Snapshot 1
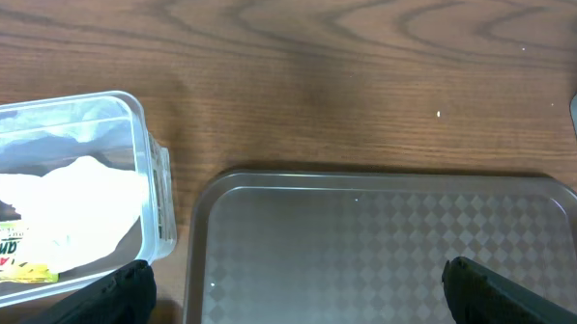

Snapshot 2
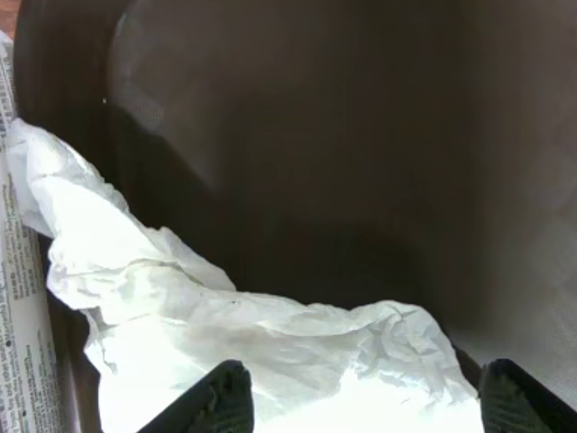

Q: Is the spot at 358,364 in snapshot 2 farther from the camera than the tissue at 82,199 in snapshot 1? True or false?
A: false
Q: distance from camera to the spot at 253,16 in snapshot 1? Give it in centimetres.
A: 37.3 cm
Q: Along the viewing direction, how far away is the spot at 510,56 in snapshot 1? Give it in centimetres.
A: 38.2 cm
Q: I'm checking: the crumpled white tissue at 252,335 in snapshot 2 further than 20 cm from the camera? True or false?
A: false
